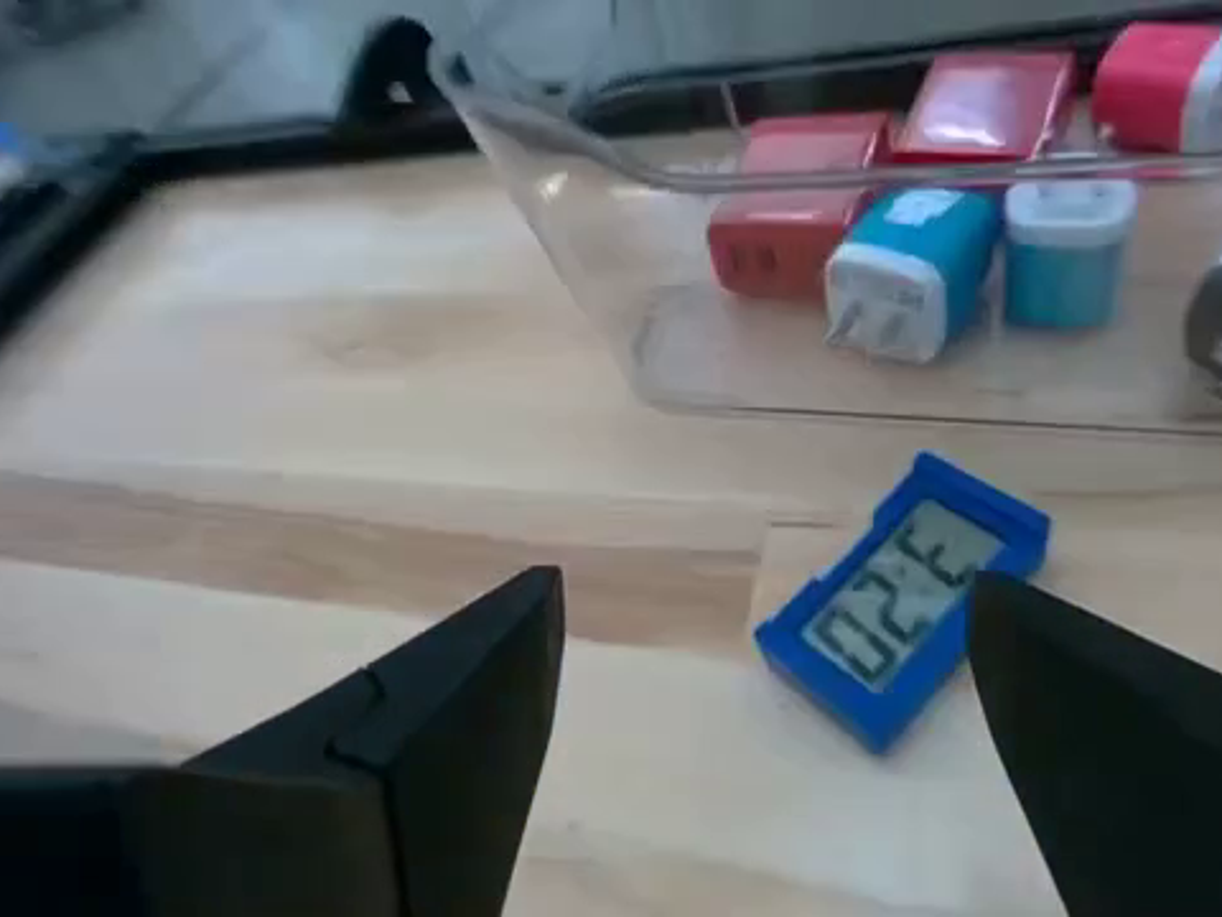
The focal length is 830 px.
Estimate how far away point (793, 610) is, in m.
0.188
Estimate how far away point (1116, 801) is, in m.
0.075
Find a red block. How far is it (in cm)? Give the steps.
Pixel: (991, 100)
Endpoints: (915, 106), (1067, 106)
Size in pixels = 1067 − 915 = 152 px
Real size ≈ 4.4 cm
Depth = focal length × real size / size in pixels = 830 × 4.4 / 152 = 24.0 cm
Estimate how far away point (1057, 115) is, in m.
0.242
